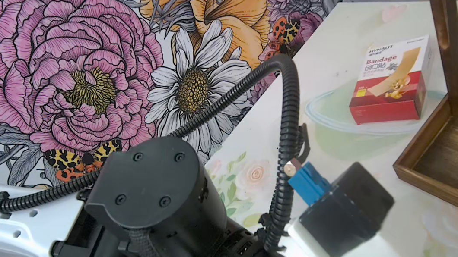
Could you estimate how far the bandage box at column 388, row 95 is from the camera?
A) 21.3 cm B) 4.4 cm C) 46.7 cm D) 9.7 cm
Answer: C) 46.7 cm
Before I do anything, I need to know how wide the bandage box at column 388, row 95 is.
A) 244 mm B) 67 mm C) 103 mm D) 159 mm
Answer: C) 103 mm
